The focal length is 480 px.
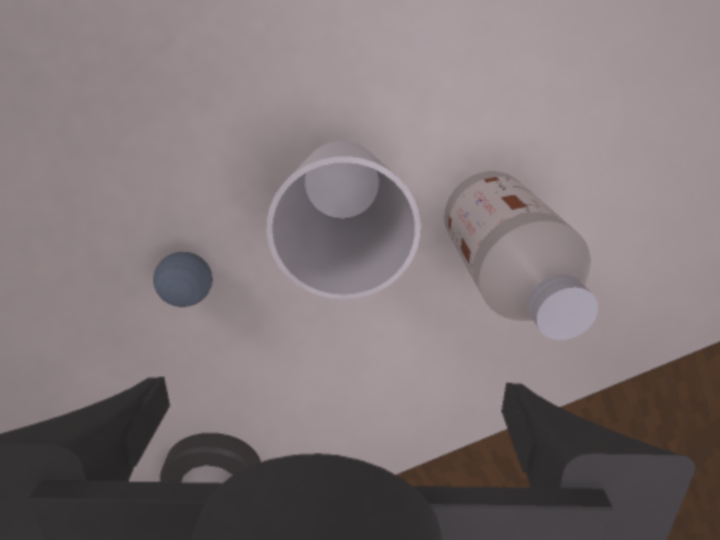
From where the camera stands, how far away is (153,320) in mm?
384

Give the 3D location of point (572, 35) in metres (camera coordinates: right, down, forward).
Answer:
(0.135, -0.149, 0.302)

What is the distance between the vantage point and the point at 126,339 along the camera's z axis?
39.1 centimetres

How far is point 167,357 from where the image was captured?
0.401 m

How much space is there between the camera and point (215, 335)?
0.393 meters

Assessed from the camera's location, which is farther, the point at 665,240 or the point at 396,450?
the point at 396,450

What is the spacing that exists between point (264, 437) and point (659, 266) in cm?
37.1

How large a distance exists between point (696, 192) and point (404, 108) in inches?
9.09

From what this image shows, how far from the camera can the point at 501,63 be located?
0.308m

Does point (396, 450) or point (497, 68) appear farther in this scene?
point (396, 450)

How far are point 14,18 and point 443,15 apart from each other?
25.4 centimetres

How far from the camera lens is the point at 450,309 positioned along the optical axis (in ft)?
1.287

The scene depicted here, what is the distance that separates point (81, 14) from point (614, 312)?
0.437 meters

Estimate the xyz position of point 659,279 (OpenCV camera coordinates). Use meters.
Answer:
(0.245, 0.008, 0.388)

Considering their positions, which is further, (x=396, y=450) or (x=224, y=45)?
(x=396, y=450)

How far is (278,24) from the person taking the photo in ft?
0.960

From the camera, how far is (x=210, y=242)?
13.99 inches

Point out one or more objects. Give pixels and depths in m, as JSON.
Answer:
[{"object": "bottle", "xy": [521, 254], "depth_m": 0.249}, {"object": "ball", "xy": [182, 279], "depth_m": 0.327}, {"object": "cup", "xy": [342, 224], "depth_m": 0.340}]
